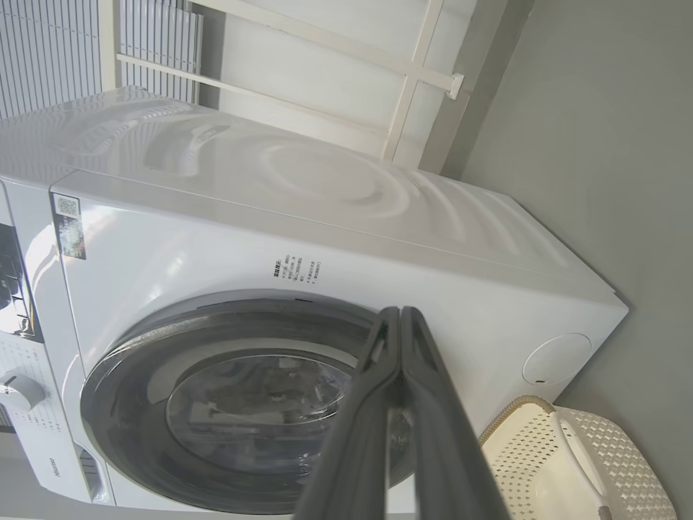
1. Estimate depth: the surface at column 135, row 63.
Close to 120.7 centimetres.
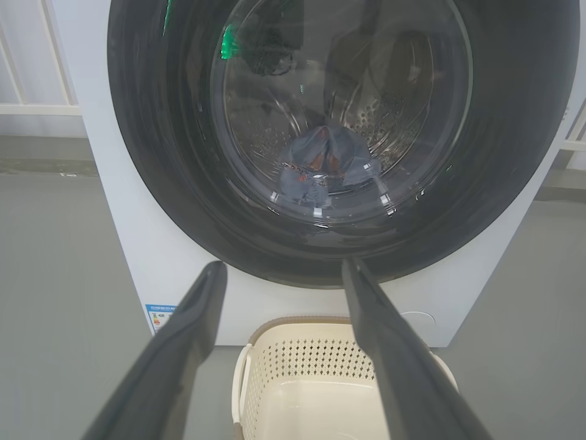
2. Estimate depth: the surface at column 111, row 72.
Close to 31.5 centimetres.
